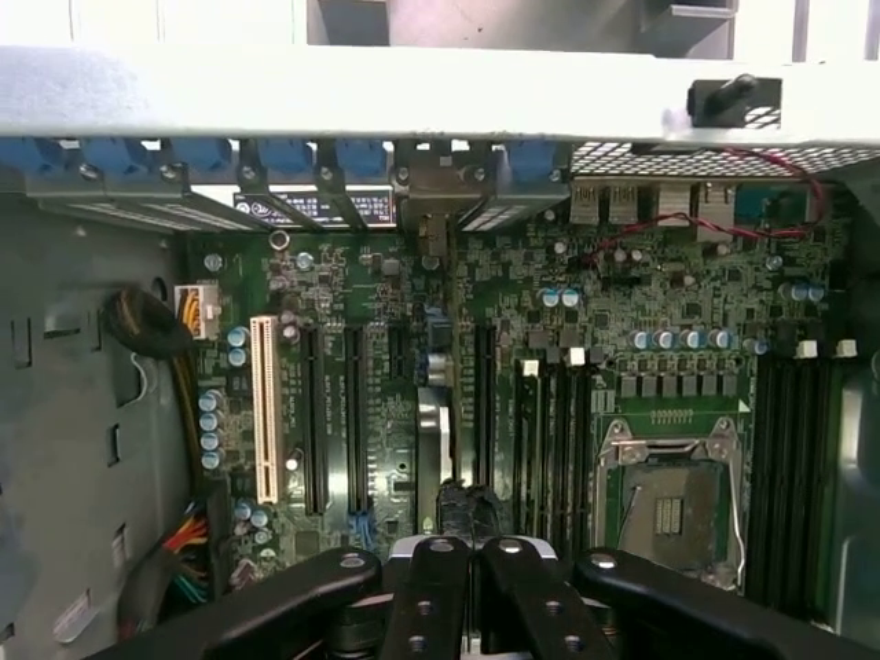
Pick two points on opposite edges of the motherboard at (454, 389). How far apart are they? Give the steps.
Physical span ~ 27.4 cm
Edges: (199, 389), (756, 391)
Span in pixels = sqrt((756 - 199)**2 + (391 - 389)**2) = 557 px
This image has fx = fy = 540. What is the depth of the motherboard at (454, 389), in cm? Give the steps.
Distance from the camera = focal length * physical span / span in pixels = 540 * 27.4 / 557 = 26.6 cm
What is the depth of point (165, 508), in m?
0.24
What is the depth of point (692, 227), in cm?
23.5
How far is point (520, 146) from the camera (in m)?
0.13
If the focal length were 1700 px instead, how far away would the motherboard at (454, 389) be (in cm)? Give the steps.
Distance from the camera = focal length * physical span / span in pixels = 1700 * 27.4 / 557 = 83.6 cm
